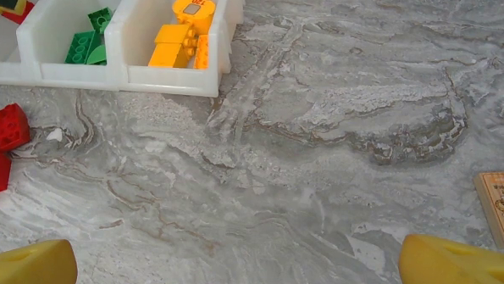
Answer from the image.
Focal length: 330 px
Prompt: If the gripper moves 90 centimeters in the direction it points, is it still short of the green brick at (85, 41), or not?
Response: no

Prompt: Should you shift left or right to be lined up with the green brick at (85, 41)?
Response: Left, I think.

